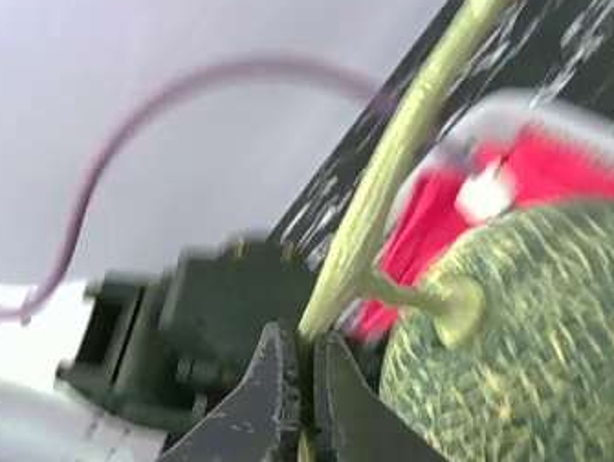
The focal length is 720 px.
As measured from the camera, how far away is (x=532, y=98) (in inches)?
29.93

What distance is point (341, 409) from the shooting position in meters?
0.10

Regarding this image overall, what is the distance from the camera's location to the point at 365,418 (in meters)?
0.09

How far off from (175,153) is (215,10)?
179mm

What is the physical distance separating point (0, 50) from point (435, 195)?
48.3 centimetres

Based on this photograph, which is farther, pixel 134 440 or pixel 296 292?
pixel 134 440

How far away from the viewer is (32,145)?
81.3 centimetres

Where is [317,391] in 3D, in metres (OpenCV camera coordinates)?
(0.002, 0.024, 0.107)

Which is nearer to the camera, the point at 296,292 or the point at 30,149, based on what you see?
the point at 296,292

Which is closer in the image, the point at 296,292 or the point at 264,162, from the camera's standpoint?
the point at 296,292

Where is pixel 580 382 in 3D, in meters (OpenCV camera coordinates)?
(0.064, 0.035, 0.165)

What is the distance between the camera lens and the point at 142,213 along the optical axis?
0.91 metres

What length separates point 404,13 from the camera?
3.249 feet

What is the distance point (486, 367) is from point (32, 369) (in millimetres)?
280

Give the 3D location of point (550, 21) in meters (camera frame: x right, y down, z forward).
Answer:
(0.274, -0.235, 0.804)

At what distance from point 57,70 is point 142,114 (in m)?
0.11

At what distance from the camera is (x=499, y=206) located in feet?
1.10

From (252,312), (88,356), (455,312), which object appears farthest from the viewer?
(88,356)

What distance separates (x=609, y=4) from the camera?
2.492 ft

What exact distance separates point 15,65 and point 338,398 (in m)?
0.77

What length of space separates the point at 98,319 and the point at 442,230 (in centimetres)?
36.0

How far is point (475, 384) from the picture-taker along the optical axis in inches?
6.79

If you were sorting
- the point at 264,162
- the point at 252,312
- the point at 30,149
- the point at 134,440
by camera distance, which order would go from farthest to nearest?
the point at 264,162, the point at 30,149, the point at 134,440, the point at 252,312
